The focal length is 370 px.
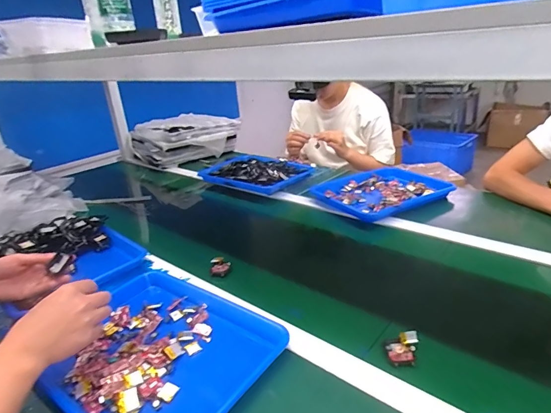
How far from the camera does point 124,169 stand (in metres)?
1.453

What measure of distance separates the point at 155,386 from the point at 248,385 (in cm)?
12.3

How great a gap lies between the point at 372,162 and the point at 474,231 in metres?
0.468

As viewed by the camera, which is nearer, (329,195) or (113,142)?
(329,195)

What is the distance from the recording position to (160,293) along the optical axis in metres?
0.655

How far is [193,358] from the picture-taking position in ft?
1.689

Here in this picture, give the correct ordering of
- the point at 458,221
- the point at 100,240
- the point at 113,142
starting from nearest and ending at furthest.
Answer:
the point at 100,240
the point at 458,221
the point at 113,142

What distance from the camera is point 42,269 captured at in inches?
25.40

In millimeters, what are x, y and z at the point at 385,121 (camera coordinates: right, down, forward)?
(366, -285, 1226)

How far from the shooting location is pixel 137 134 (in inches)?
57.07

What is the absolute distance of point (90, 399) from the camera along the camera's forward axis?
45.7 centimetres

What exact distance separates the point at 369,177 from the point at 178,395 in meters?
0.789

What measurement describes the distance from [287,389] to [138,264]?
0.417m

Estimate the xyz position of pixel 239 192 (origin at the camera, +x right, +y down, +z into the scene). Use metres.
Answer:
(-0.113, -0.044, 1.152)

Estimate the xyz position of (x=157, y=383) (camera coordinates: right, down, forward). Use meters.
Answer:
(-0.150, 0.225, 0.474)

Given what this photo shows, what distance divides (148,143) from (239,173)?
43.2cm

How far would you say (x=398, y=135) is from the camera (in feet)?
8.252

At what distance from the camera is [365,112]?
4.016 feet

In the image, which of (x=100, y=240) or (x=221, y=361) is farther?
(x=100, y=240)

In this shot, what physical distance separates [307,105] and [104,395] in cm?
111.2

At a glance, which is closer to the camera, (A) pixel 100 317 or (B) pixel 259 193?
(A) pixel 100 317

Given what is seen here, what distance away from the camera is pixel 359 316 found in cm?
57.0

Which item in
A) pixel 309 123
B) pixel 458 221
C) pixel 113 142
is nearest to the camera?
pixel 458 221
